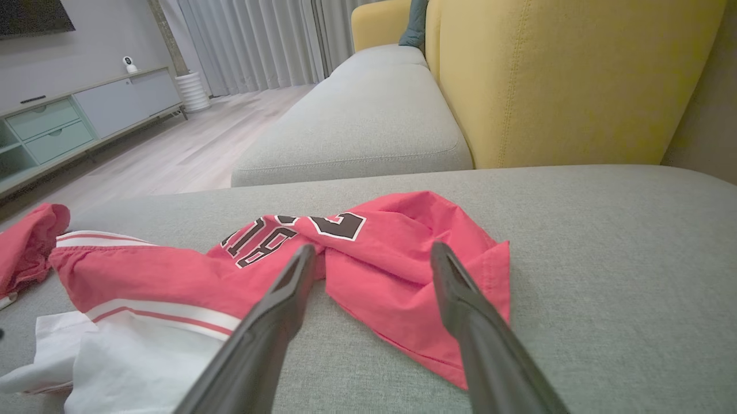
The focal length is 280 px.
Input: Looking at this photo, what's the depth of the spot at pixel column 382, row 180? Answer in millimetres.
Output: 420
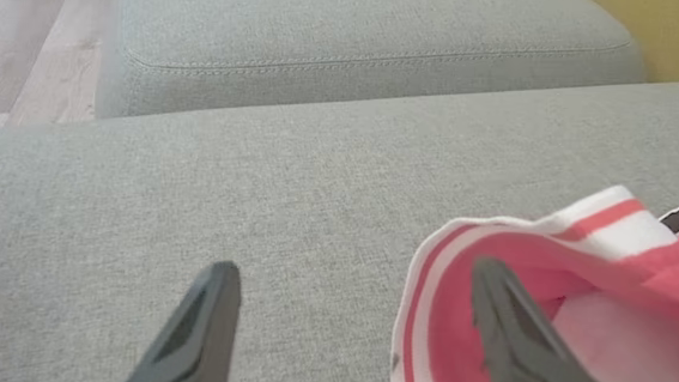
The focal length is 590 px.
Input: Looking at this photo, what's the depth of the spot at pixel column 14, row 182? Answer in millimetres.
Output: 283
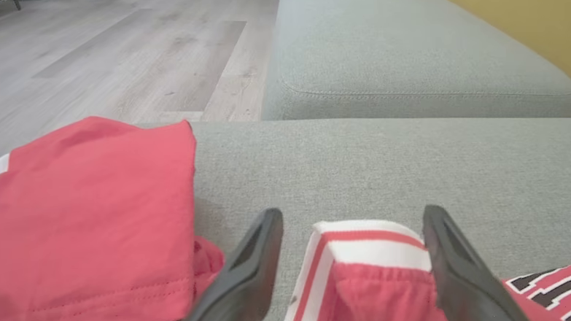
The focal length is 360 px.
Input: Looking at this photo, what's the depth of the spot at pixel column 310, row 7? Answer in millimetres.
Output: 926
